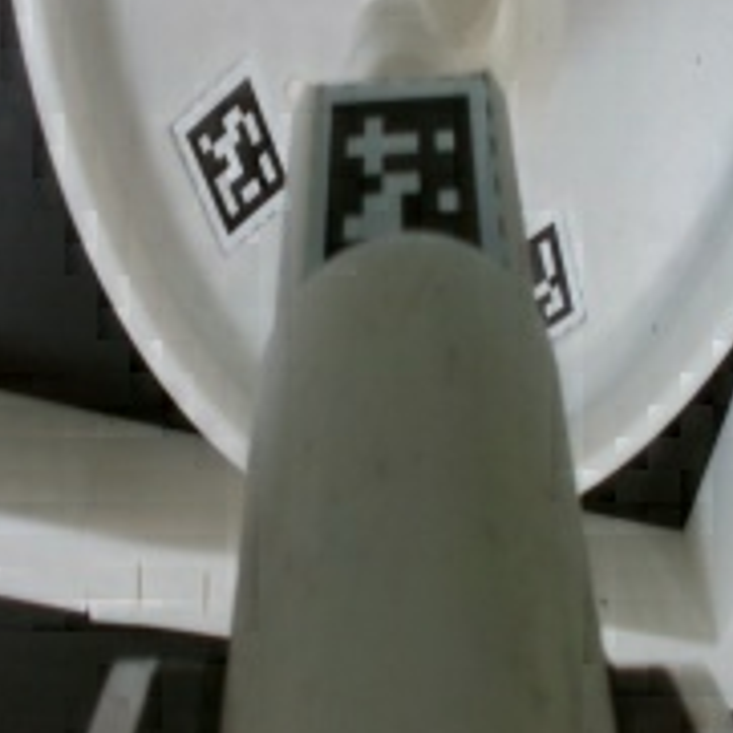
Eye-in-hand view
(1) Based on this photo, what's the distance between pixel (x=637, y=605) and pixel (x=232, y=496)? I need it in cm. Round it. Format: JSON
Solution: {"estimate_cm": 14}
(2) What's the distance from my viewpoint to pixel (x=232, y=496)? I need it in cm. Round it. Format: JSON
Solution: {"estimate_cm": 21}
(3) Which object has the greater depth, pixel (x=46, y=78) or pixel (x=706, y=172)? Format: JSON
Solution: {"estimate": "pixel (x=706, y=172)"}
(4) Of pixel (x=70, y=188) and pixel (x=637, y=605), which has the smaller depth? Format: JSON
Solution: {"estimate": "pixel (x=70, y=188)"}
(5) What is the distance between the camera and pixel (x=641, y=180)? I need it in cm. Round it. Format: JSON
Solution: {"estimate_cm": 18}
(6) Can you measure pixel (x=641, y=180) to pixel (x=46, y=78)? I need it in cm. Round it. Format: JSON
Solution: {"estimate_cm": 16}
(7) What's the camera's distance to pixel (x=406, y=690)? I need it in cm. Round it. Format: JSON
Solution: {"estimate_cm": 6}
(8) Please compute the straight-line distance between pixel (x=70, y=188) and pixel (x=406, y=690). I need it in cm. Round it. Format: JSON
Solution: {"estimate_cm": 14}
